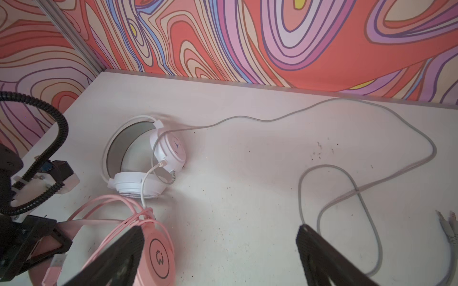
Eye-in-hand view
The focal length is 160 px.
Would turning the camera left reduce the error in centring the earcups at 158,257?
yes

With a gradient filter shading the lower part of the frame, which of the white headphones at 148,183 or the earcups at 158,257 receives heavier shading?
the earcups

